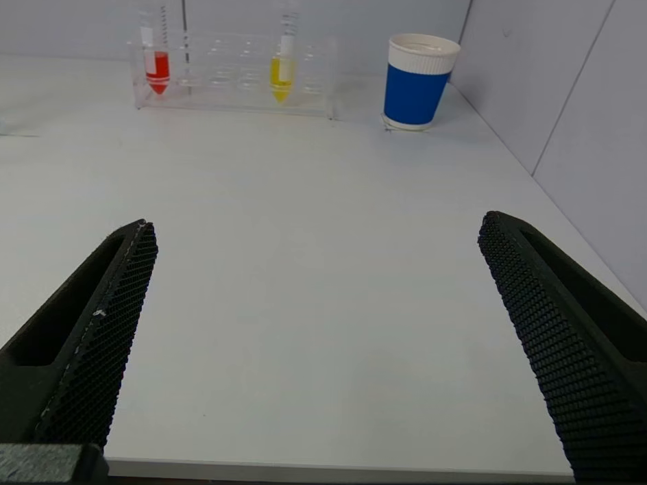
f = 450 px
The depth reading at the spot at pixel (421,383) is 25 centimeters.
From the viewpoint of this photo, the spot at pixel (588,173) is 39 centimeters away.
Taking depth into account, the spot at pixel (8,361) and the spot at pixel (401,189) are 38 centimeters apart.
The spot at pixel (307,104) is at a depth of 54 centimeters.
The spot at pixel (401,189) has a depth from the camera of 42 centimeters.
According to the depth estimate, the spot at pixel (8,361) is 7 centimeters from the camera.
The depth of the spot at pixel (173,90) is 53 centimeters.
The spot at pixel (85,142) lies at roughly 44 centimeters from the camera.
